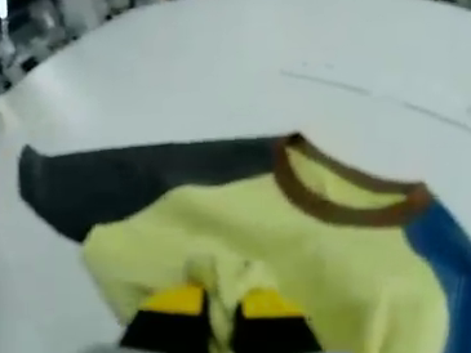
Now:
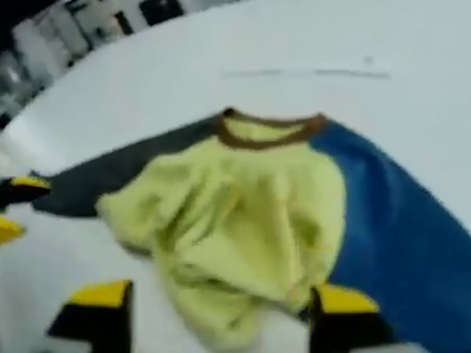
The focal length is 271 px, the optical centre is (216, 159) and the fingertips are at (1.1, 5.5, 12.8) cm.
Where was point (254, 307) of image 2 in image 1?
out of view
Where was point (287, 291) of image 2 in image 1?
out of view
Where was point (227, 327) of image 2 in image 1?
out of view
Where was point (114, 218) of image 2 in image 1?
[103, 266]
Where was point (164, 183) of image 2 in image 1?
[184, 233]
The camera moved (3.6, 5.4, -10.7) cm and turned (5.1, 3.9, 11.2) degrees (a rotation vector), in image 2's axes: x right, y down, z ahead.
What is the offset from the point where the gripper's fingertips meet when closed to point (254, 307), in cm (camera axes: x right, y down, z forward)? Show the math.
Match in image 1: out of view, so can't triangulate
Estimated depth ≈ 16.5 cm
Right of the camera ≈ 2.6 cm
Down from the camera ≈ 10.1 cm
Offset = (right, down, depth) − fingertips = (2.6, 10.1, 16.5) − (1.1, 5.5, 12.8) = (1.5, 4.6, 3.7) cm
Would closing now pinch that exact spot? no
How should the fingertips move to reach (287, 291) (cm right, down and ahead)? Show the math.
Match in image 1: out of view, so can't triangulate
Estimated depth ≈ 16.1 cm
Right of the camera ≈ 4.7 cm
Down from the camera ≈ 8.8 cm
Offset = (right, down, depth) − fingertips = (4.7, 8.8, 16.1) − (1.1, 5.5, 12.8) = (3.6, 3.3, 3.3) cm
Would closing now pinch that exact spot? no
